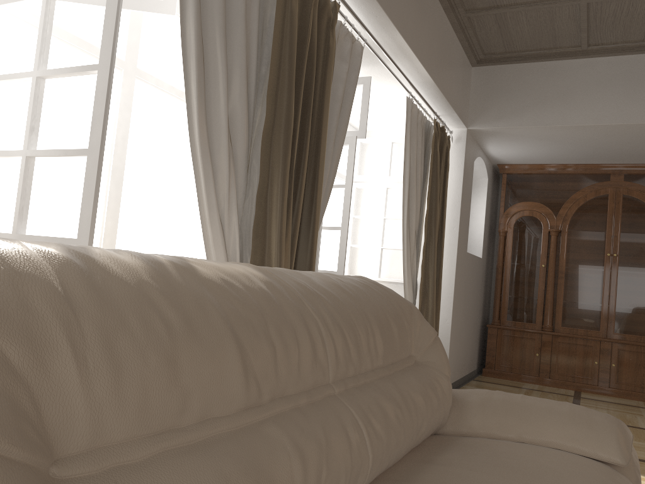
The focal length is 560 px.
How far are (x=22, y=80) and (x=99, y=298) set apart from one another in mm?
1618

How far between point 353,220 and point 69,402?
465cm

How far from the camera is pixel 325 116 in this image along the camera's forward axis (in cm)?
255

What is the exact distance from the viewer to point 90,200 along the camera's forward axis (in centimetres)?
171

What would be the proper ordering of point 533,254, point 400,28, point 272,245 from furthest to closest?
point 533,254, point 400,28, point 272,245

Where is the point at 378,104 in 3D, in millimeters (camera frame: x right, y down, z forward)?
(451, -1100, 4465)

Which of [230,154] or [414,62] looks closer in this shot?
[230,154]

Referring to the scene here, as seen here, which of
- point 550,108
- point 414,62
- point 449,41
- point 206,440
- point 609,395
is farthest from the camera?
point 609,395

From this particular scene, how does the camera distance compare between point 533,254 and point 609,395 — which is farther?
point 533,254

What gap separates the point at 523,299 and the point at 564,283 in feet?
1.42

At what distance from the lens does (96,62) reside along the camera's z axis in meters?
2.59

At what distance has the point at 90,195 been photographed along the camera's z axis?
171 cm

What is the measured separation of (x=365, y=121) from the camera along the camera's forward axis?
12.0ft

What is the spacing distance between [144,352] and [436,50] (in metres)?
3.65

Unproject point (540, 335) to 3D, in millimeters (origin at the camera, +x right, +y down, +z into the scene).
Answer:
(2255, 966, 5770)

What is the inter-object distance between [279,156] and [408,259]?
2.20 meters

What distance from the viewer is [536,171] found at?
5.95 metres

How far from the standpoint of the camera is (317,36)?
101 inches

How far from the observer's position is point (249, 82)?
2167mm

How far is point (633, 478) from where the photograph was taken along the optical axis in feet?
5.15

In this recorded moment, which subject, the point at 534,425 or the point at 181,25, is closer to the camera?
the point at 534,425

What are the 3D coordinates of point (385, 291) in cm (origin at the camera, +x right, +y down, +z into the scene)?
(20, 16, 176)

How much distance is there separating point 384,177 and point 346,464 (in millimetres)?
4277
